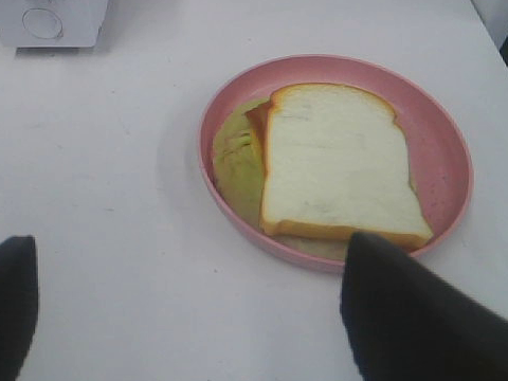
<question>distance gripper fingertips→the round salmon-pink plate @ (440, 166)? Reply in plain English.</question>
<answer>From the end effector fingertips to the round salmon-pink plate @ (440, 166) it is 36.4 centimetres.</answer>
